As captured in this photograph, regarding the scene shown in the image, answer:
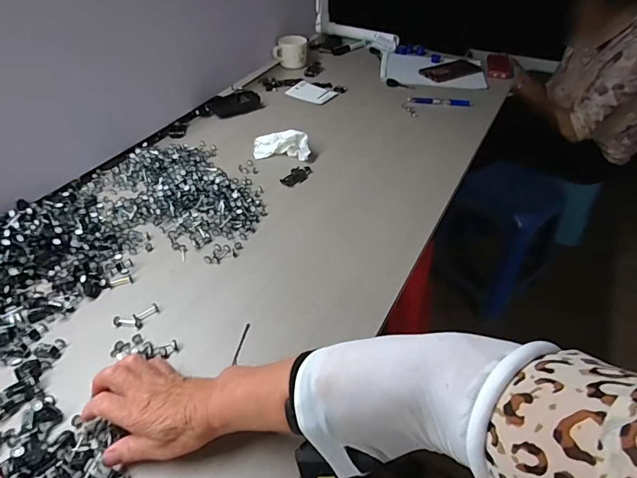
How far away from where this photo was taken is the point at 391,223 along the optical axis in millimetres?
637

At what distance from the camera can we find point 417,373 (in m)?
0.28

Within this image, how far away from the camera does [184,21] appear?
1.26 metres

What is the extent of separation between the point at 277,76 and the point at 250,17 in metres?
0.38

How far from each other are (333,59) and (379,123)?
13.47 inches

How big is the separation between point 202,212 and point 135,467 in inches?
14.10

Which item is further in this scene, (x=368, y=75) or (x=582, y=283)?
(x=582, y=283)

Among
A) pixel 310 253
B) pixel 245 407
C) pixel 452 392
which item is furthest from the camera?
pixel 310 253

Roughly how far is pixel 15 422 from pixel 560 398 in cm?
48.3

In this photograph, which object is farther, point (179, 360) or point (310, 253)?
point (310, 253)

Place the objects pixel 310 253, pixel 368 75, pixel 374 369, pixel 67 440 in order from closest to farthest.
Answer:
pixel 374 369, pixel 67 440, pixel 310 253, pixel 368 75

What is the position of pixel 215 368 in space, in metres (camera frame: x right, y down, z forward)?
(-0.115, 0.144, 0.468)

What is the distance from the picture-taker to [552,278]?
146.0 cm

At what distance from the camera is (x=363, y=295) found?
55.4 cm

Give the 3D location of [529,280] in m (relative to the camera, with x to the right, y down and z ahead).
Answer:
(0.731, 0.144, 1.457)

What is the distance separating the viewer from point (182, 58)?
4.213 feet

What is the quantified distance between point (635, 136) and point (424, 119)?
93.2cm

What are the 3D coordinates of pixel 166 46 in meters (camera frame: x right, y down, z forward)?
(-0.458, -0.580, 1.268)

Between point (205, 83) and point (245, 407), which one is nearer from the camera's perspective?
point (245, 407)

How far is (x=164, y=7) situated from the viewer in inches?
48.39

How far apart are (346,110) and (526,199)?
2.358ft

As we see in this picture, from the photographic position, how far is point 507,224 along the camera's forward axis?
4.322ft

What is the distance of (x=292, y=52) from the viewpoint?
1.07 m
